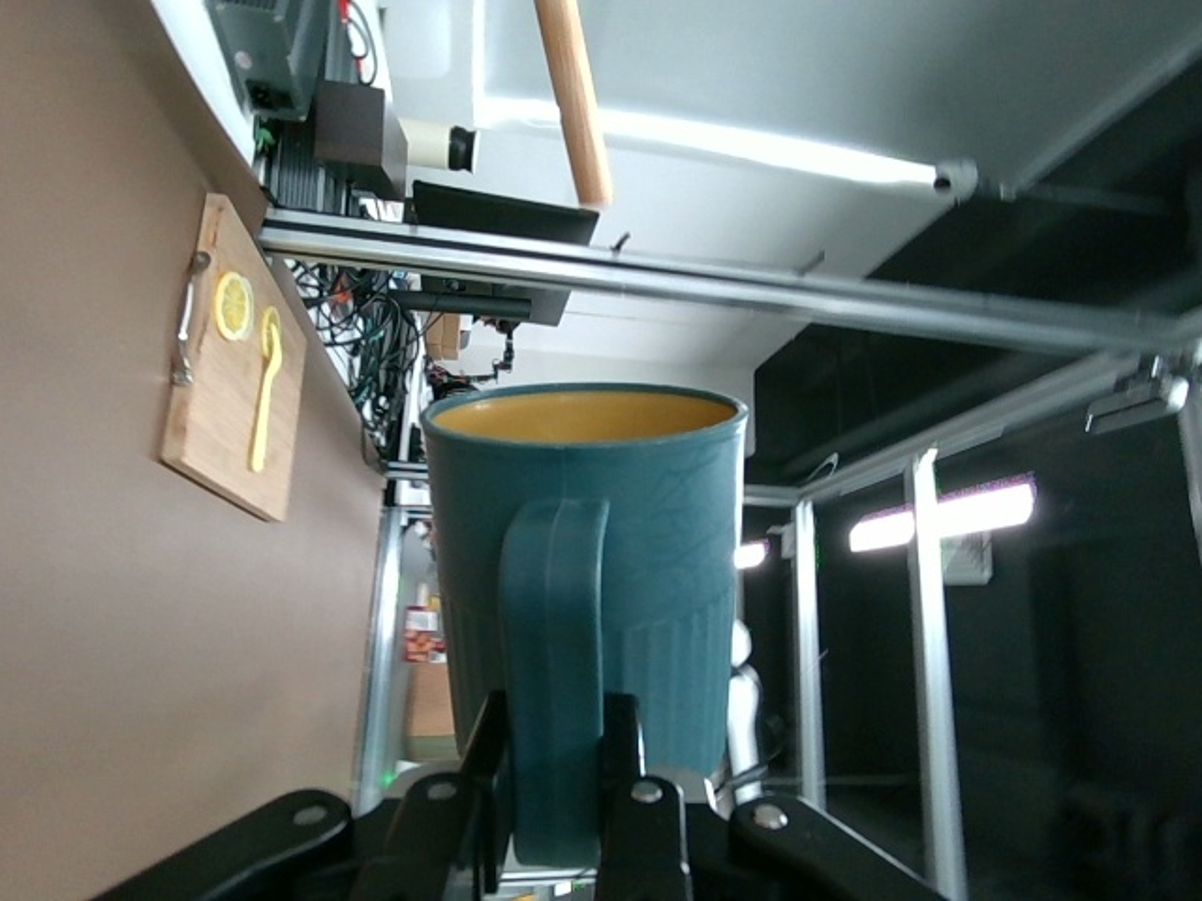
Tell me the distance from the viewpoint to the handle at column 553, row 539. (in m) Close to 0.124 metres.
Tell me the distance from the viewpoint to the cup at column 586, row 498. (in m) Close to 0.130 metres.
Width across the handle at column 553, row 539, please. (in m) I'd say 0.016 metres.
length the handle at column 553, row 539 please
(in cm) Around 6.7 centimetres, longest side.
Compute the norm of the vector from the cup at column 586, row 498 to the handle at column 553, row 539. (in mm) Somewhere around 11 millimetres.
